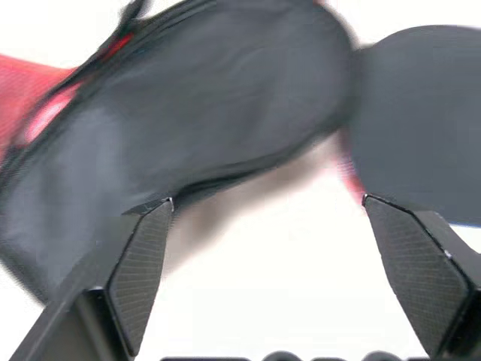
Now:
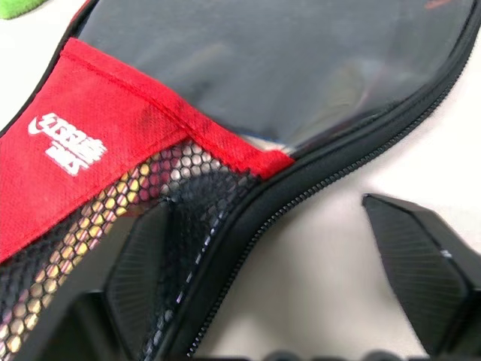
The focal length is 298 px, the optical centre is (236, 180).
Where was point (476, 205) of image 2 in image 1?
[313, 218]
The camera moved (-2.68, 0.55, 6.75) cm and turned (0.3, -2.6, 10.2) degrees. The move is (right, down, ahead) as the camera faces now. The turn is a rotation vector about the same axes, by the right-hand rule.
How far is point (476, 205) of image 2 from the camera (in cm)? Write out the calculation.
In image 1: (313, 218)
Lens distortion: too large to triangulate
Depth by eye ≈ 9.9 cm
